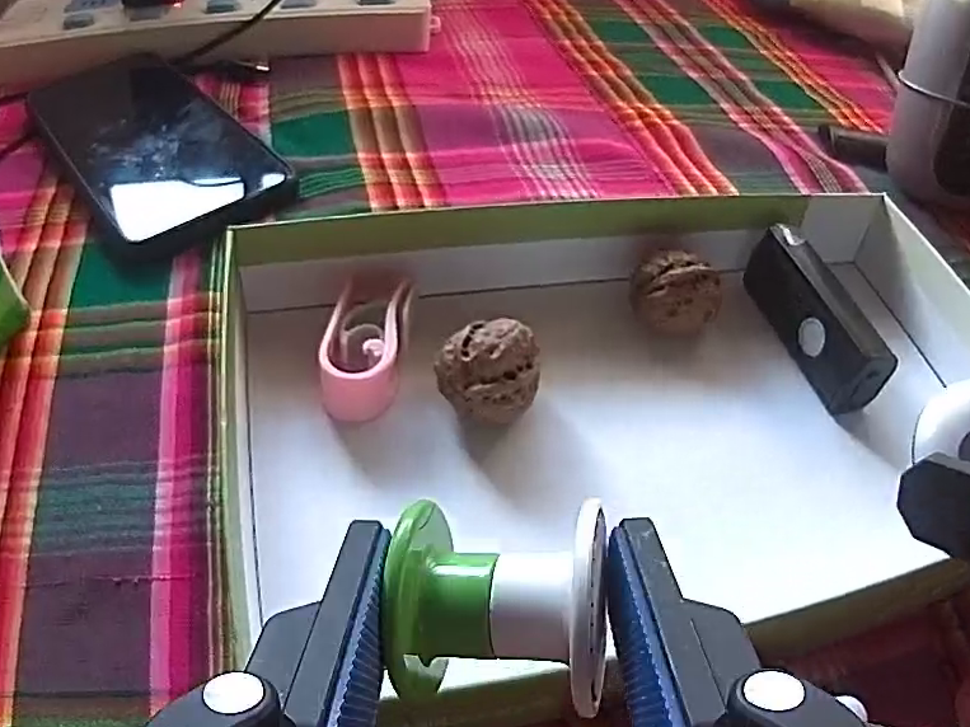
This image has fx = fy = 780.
Q: With only the camera's flash as light, would the walnut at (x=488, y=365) receive less flash light than the power strip?
A: no
Q: If the photo were flipped upside down, which of the power strip or the walnut would end up nearer the top edge?
A: the walnut
Q: If the camera had to face away from the shallow white box at (x=771, y=502), which way would it rotate, left or right?
A: left
Q: Were the photo printed and hung upside down on a wall, which of the power strip or the walnut would be seen nearer the ceiling?
A: the walnut
Q: If a cord tied at the lens exactly reached the walnut, would it be too short for the power strip?
A: yes
